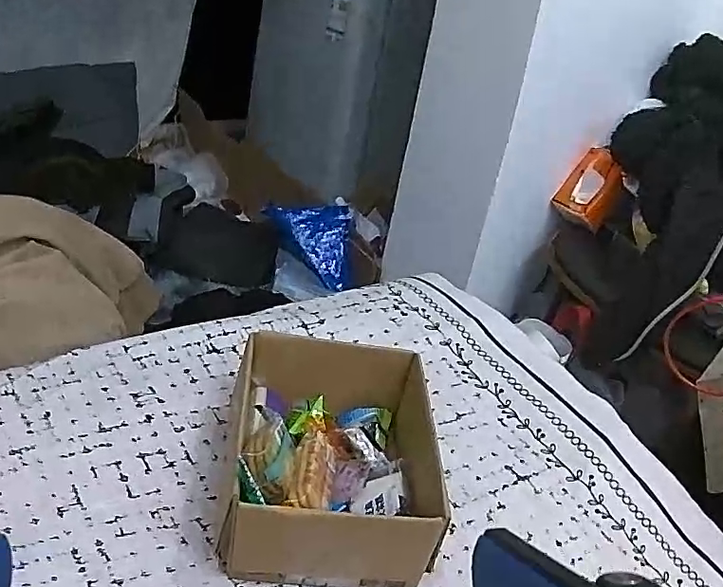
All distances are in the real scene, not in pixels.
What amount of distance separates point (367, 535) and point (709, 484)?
0.788 m

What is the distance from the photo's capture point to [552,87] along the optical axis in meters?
1.130

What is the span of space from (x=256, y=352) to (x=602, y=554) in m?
0.366

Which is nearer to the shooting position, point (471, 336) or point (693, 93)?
point (471, 336)

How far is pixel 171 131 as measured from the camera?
2.112 m

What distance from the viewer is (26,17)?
5.627 feet

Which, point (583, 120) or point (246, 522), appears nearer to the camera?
point (246, 522)

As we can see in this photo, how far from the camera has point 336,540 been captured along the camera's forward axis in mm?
465

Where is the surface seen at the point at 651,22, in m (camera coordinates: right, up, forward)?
(0.564, 0.516, 1.192)

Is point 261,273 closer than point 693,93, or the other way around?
point 693,93

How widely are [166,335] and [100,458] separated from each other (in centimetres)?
19.4

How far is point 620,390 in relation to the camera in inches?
44.22

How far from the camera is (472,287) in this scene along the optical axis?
1290 mm

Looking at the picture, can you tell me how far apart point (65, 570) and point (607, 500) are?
0.497 metres

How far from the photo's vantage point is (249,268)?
1.594 meters

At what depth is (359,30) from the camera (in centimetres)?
150.9

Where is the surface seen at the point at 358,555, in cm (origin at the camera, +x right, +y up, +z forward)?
(0.1, -18.4, 47.6)

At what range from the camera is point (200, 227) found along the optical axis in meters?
1.682

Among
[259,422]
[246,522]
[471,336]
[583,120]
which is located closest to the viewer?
[246,522]

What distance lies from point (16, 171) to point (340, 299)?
1041 millimetres

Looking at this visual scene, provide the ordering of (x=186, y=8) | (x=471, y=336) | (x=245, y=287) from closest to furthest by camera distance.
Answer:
(x=471, y=336), (x=245, y=287), (x=186, y=8)

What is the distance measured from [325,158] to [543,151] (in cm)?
65.0

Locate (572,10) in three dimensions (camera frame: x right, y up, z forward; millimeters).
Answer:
(359, 464, 1061)
